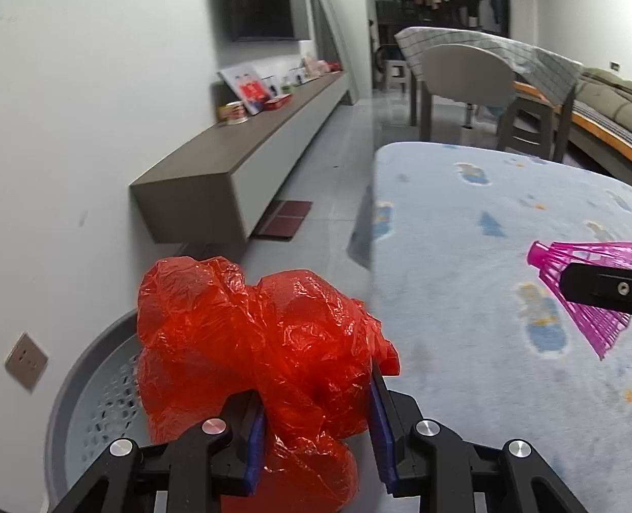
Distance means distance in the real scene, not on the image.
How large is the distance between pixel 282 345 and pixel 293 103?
55.56 inches

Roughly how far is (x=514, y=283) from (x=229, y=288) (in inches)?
10.80

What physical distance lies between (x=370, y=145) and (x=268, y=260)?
123.6cm

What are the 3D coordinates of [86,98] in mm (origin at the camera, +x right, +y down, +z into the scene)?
(-557, -407, 540)

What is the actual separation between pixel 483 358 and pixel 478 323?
0.035m

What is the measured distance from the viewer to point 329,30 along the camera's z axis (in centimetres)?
261.3

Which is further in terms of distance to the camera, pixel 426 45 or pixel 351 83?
pixel 351 83

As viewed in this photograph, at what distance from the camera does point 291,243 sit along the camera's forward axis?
1097mm

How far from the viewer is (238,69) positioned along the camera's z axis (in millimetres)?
1169

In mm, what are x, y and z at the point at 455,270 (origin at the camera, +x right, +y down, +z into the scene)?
(134, 11, 281)

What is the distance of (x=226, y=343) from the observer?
0.087m

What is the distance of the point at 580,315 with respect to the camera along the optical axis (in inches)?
4.70

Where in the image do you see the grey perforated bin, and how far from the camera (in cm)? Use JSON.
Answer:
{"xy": [82, 408], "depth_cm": 19.5}

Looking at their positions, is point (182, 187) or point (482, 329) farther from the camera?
point (182, 187)

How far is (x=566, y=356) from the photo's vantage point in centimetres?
18.8

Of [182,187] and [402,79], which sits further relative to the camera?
[402,79]

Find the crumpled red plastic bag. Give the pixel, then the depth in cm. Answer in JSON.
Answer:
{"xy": [265, 357], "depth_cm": 8.7}

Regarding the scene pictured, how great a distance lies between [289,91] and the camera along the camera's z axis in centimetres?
146.2

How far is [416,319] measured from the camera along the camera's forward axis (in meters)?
0.240
